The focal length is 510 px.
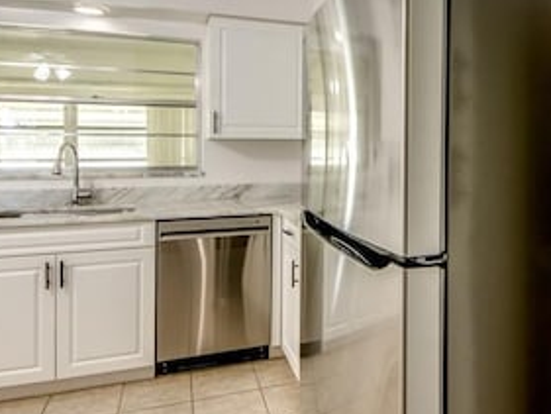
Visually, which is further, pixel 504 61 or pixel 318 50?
pixel 318 50

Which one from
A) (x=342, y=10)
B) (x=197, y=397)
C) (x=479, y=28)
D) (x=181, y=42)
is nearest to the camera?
(x=479, y=28)

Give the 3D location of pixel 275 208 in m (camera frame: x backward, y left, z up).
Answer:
(-3.16, -0.03, 0.00)

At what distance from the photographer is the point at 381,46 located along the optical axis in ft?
3.28

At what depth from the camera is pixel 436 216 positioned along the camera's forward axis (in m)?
0.95

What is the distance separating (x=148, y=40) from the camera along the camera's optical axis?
3.47m

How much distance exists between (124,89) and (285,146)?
1113mm

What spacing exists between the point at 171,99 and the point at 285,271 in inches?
56.0

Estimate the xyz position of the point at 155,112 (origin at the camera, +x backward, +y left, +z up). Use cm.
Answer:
(-357, 76, 65)

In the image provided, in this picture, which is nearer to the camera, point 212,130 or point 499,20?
point 499,20

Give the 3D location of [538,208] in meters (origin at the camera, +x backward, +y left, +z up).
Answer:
(-1.01, -0.56, 0.00)

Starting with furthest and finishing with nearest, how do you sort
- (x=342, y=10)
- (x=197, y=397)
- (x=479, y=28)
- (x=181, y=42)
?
1. (x=181, y=42)
2. (x=197, y=397)
3. (x=342, y=10)
4. (x=479, y=28)

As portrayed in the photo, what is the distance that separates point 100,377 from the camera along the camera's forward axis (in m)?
3.09

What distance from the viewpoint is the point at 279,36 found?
3.27m

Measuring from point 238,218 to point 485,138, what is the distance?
2.24 meters

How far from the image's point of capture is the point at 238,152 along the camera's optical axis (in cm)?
362

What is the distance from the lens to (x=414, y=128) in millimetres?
936

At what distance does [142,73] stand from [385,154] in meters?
2.85

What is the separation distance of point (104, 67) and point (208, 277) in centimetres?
153

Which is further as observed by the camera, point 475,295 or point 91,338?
point 91,338

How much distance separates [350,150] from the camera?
3.82ft

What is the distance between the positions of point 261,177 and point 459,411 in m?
2.76

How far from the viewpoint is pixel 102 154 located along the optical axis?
3516 mm
